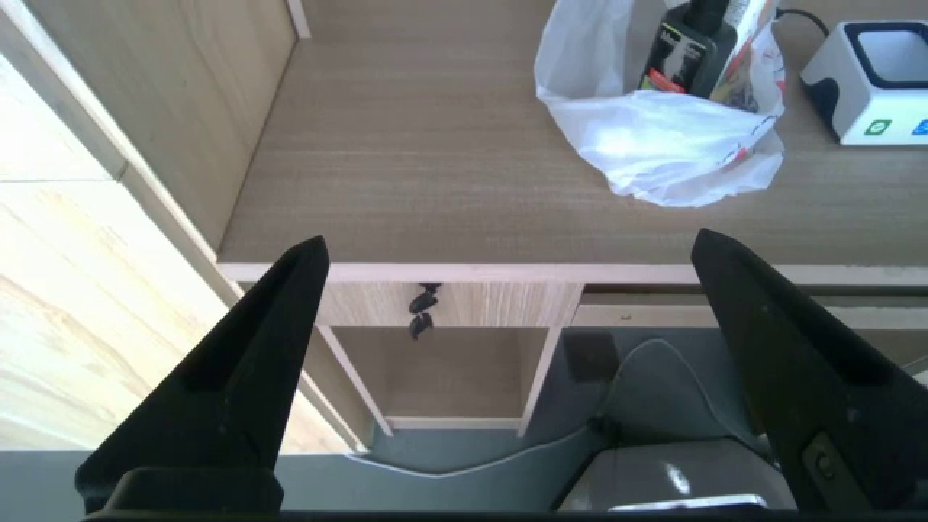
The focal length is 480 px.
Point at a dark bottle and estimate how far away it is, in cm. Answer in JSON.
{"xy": [693, 41], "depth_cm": 40.6}
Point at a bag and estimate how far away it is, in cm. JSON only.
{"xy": [685, 151], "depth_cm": 38.2}
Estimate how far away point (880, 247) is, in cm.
40.3
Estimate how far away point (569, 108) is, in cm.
42.2
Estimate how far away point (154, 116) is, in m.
0.32
